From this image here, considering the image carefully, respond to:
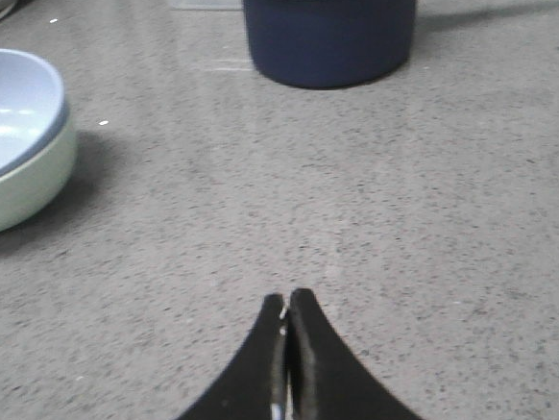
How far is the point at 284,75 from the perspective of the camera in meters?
0.418

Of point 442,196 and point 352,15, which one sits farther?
point 352,15

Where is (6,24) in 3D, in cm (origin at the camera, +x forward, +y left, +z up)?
(60.2, 34.6, 23.5)

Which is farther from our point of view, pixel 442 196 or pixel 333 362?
pixel 442 196

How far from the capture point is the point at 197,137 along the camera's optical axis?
1.253 ft

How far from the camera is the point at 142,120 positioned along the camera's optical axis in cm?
40.8

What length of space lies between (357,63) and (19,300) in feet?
0.996

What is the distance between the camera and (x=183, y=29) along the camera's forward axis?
21.23 inches

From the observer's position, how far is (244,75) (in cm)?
44.8

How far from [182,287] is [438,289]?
14.3 cm

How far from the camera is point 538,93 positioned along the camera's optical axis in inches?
14.98

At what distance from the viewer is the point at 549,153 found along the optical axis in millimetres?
327

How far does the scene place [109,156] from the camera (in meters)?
0.375

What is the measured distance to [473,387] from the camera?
0.714 feet

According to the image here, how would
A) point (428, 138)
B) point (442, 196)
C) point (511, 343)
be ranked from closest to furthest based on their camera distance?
point (511, 343) < point (442, 196) < point (428, 138)

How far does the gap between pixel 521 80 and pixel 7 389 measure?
1.385ft

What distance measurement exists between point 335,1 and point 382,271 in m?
0.214

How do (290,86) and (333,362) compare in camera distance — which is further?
(290,86)

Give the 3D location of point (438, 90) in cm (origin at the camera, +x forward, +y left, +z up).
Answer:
(39.7, -13.4, 10.1)

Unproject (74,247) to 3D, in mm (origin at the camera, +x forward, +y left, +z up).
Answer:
(307, 131, -24)

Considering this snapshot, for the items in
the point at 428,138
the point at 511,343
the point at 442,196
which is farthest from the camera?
the point at 428,138

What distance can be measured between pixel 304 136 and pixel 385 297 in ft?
0.518

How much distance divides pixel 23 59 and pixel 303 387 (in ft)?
1.134
